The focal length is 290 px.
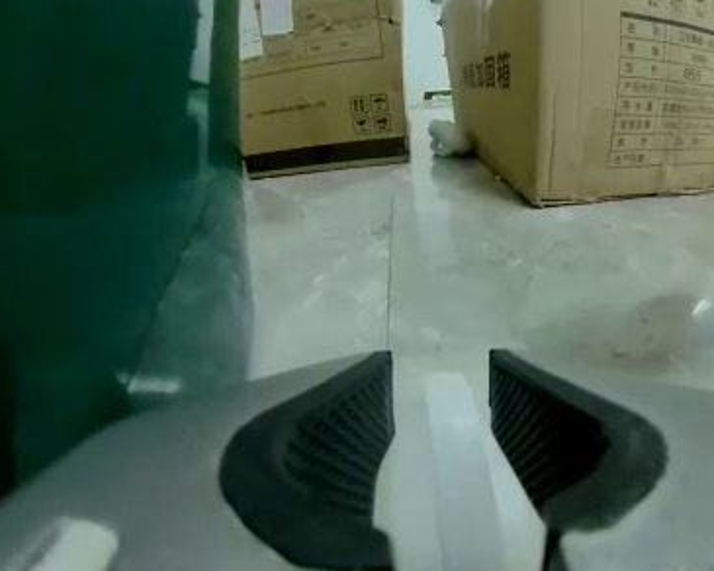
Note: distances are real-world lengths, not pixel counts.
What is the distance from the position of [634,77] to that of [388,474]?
0.536 metres

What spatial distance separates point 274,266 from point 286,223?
130 millimetres

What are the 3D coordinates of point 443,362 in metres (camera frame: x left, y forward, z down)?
(-0.066, 0.235, 0.064)

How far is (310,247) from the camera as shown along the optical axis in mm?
427

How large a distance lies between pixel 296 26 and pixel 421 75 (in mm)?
2235

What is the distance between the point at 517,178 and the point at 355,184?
0.339m

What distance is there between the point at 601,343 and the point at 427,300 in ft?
0.544

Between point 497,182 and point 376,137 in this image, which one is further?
point 376,137

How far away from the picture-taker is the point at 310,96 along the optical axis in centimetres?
62.5

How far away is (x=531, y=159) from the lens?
13.97 inches

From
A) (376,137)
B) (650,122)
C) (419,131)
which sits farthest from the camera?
(419,131)

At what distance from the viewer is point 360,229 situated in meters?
0.441

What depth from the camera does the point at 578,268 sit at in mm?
271

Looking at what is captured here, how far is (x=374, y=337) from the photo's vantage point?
0.273m

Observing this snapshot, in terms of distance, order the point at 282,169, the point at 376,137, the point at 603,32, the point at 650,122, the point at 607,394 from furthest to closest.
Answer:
the point at 282,169
the point at 376,137
the point at 650,122
the point at 603,32
the point at 607,394

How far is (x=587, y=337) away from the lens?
208 mm

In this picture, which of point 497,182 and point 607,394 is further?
point 497,182

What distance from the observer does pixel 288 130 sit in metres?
0.688

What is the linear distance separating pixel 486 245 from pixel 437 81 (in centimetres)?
263.4

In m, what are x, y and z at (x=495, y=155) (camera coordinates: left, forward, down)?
(-0.268, 0.494, -0.250)

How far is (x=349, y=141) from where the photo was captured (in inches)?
26.88

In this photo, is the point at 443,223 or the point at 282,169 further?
the point at 282,169

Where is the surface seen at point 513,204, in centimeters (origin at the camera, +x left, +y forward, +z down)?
(-24.9, 41.6, -12.4)
